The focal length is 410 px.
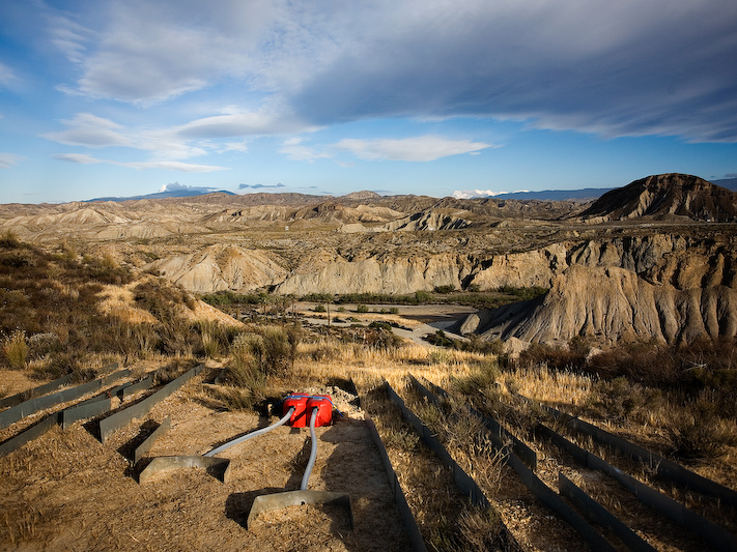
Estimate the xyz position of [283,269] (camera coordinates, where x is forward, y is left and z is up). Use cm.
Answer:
(6397, 1336, 92)

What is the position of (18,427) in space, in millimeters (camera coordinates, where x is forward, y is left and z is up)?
(4966, 4298, -1860)

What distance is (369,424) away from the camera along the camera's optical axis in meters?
5.43

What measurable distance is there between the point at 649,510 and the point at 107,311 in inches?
579

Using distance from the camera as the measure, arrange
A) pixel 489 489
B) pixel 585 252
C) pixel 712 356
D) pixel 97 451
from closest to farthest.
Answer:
1. pixel 489 489
2. pixel 97 451
3. pixel 712 356
4. pixel 585 252

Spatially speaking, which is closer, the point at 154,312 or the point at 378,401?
the point at 378,401

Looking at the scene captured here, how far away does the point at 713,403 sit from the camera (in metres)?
5.11

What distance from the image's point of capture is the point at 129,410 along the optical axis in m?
5.29

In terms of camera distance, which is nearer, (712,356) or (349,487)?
(349,487)

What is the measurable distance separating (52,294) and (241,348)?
320 inches

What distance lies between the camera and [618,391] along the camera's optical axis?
20.0ft

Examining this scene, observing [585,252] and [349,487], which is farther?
[585,252]

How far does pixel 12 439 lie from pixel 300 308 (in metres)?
42.9

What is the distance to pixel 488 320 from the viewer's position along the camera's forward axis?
34339mm

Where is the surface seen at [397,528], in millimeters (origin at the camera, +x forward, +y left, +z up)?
(3366, -236, -2082)

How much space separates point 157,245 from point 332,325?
58.1 metres

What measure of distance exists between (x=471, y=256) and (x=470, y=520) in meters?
63.3

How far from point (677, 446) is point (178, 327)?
11.6 metres

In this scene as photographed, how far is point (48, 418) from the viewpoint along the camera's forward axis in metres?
4.98

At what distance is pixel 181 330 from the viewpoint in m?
11.4

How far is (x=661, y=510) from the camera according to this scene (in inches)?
125

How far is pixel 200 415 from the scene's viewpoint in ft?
19.1

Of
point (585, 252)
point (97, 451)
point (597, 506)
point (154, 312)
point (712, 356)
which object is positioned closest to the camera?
point (597, 506)
